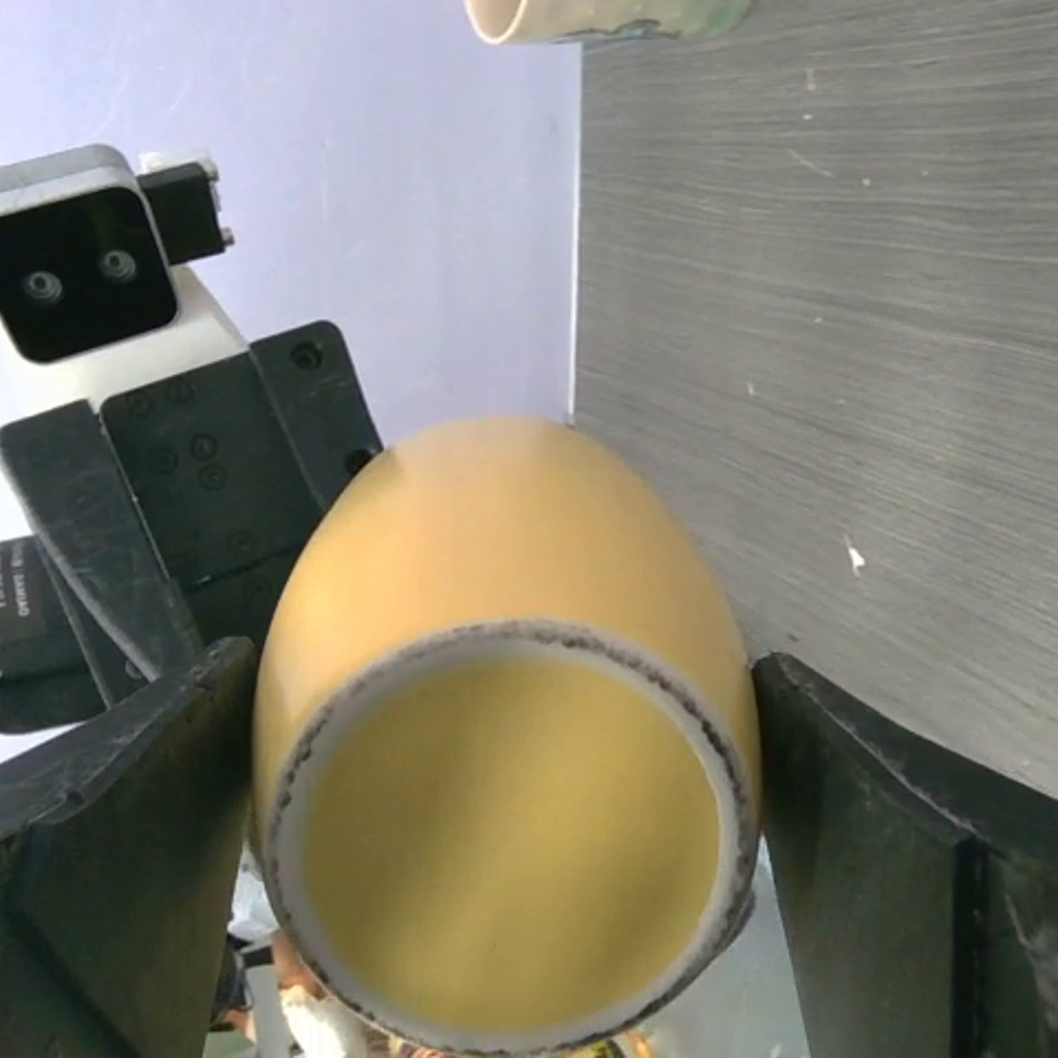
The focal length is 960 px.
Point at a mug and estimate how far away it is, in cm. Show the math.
Location: (510, 737)
Opposite edges: (254, 735), (757, 735)
Apparent size = 757 - 254 = 503 px
Real size ~ 6.0 cm
Depth = focal length * real size / apparent size = 960 * 6.0 / 503 = 11.5 cm
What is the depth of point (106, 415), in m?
0.224
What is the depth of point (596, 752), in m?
0.109
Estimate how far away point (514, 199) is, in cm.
77.1
